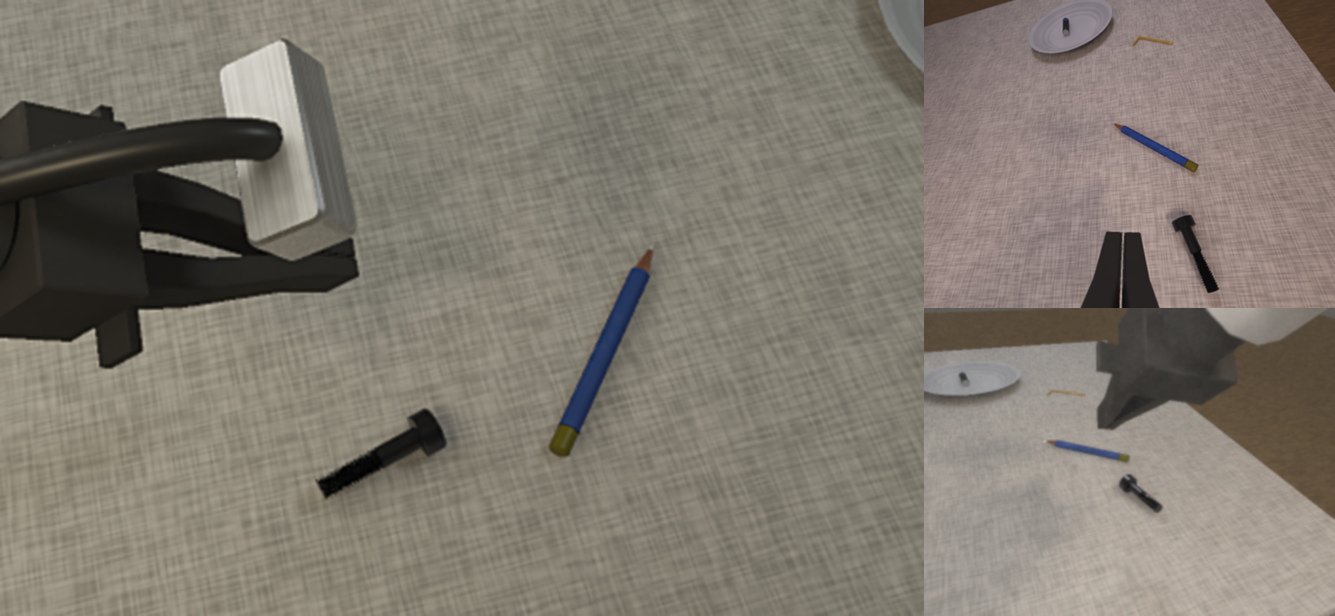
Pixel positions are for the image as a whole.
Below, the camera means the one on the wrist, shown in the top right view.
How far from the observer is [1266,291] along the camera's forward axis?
173 mm

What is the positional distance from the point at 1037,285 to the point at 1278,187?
0.283 m

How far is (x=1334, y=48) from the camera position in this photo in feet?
3.382

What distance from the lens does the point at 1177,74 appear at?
317 mm

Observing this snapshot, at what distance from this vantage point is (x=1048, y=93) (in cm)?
36.2

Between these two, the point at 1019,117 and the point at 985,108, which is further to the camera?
the point at 985,108

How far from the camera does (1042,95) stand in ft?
1.190

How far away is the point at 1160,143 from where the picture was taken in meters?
0.265

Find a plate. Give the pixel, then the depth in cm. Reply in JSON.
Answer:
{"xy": [1080, 25], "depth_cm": 44.3}

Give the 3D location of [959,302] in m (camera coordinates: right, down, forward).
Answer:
(-0.196, 0.170, 0.223)

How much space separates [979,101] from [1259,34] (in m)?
0.533

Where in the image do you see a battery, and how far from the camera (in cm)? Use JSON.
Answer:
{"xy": [1065, 26], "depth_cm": 42.8}

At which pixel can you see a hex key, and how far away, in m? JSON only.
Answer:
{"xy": [1151, 39], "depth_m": 0.368}

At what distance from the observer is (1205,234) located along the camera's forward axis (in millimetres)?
204

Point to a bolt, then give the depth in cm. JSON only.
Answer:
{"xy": [1195, 250], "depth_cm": 18.4}

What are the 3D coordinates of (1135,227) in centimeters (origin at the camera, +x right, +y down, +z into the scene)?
(0.7, 8.3, 22.1)

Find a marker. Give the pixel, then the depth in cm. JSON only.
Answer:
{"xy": [1158, 148], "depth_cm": 24.9}

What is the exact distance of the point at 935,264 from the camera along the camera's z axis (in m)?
0.250

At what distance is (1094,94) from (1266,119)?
10.22 inches

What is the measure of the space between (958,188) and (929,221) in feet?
0.178

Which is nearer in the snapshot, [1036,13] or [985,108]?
[985,108]

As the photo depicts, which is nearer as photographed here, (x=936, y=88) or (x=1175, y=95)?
(x=1175, y=95)
